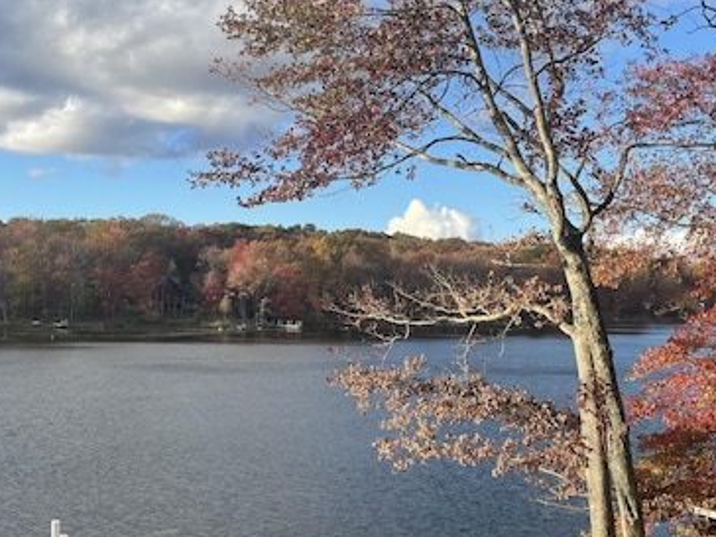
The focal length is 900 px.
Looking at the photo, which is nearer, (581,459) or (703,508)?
(581,459)

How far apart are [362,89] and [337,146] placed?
2.47 feet

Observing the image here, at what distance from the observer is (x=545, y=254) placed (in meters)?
13.6

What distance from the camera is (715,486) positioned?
1271cm

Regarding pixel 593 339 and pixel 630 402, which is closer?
pixel 593 339

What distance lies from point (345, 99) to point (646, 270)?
561 centimetres

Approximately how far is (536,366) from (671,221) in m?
63.1

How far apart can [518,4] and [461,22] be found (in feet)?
2.34

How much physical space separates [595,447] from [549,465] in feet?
2.21

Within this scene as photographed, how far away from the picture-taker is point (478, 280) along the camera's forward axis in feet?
40.8

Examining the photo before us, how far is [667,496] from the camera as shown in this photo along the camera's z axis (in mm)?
12698

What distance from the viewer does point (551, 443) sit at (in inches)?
424

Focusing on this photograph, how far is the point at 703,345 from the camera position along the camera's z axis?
13019 millimetres

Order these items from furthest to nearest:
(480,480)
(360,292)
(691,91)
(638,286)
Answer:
1. (480,480)
2. (638,286)
3. (360,292)
4. (691,91)

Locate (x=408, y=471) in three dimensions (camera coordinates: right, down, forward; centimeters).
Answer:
(187, 751, 3292)

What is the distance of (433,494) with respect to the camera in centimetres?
2935

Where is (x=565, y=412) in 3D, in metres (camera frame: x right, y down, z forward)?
(2.53, 1.75, 10.78)

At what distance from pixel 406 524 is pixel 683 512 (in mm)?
13924

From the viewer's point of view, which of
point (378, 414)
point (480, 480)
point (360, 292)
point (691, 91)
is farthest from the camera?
point (378, 414)

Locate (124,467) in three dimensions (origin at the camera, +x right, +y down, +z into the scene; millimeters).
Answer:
(-8612, 7374, 33358)

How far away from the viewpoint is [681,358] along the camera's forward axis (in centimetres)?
1299

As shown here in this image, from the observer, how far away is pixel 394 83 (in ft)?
36.1

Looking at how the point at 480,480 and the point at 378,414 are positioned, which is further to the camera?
the point at 378,414
